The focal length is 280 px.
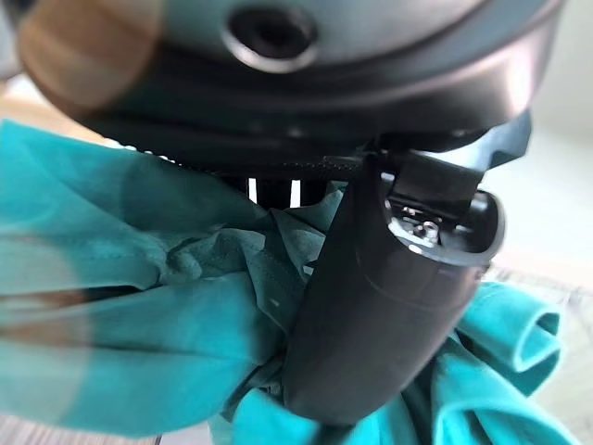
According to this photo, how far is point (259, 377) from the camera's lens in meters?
0.08

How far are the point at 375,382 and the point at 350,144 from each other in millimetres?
58

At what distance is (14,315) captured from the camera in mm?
77

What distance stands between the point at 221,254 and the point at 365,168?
4.6cm

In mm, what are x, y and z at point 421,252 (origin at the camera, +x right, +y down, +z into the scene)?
(21, 4, 54)

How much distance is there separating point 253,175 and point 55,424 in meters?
0.09

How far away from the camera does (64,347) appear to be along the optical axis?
0.263 ft

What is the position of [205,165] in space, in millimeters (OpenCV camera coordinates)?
(-27, -18, 73)

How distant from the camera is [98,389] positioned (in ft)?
0.26

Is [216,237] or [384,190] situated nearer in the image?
[384,190]

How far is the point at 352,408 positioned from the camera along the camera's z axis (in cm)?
7.4

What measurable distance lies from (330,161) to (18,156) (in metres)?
0.10

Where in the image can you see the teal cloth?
(139, 306)

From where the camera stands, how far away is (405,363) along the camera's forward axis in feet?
0.23

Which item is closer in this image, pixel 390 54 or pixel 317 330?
pixel 390 54

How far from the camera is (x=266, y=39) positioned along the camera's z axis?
43 millimetres

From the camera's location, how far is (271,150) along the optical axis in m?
0.06
